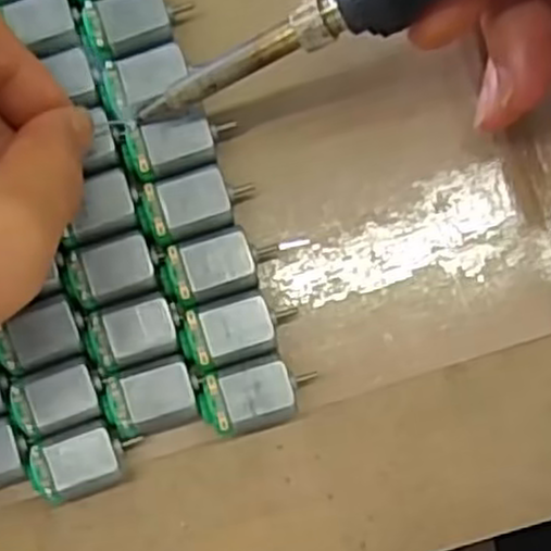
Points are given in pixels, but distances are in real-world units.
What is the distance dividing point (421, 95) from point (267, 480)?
4.90 inches

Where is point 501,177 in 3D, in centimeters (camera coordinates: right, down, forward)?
(6.6, -2.8, 26.1)

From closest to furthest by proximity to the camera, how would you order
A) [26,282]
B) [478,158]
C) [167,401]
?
[26,282] < [167,401] < [478,158]

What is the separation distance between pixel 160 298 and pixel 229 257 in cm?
2.3

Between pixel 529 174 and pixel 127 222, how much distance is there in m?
0.119

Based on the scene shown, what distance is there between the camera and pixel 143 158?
0.812 ft

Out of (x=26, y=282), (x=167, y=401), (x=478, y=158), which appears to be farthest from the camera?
(x=478, y=158)

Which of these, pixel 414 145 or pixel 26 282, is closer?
pixel 26 282

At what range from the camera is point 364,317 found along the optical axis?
25.5 centimetres

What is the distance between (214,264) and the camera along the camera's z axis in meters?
0.243

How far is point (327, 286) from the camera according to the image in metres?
0.255

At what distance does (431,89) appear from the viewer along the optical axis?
265mm

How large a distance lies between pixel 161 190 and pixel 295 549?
113 mm

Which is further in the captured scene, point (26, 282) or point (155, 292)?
point (155, 292)

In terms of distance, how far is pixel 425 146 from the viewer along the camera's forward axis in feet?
0.863

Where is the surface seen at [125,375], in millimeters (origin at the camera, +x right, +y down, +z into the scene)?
(-43, 29, 238)

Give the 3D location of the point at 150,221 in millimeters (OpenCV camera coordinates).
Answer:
(-37, -16, 244)

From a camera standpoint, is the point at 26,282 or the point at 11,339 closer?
the point at 26,282

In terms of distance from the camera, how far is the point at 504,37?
9.04 inches

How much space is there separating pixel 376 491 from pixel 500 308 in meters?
0.065

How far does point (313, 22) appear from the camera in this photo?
8.59 inches

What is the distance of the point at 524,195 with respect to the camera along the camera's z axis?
0.261 metres

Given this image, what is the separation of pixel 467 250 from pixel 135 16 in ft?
0.393
